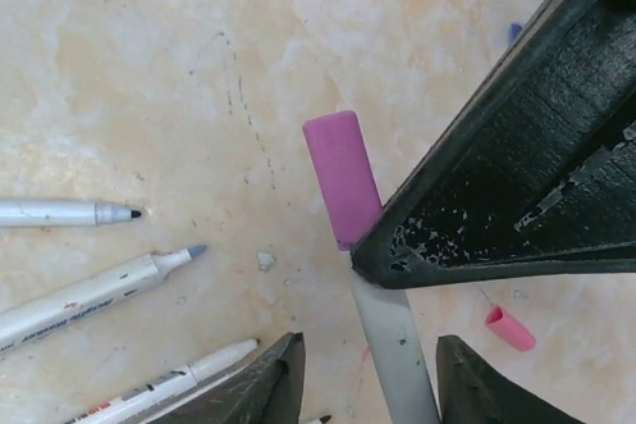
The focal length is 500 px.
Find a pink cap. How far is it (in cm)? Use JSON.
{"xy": [502, 323], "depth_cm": 27.3}
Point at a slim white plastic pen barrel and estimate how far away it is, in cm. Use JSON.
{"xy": [27, 323], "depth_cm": 18.0}
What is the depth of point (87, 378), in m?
0.198
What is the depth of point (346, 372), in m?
0.245
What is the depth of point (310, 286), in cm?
23.5
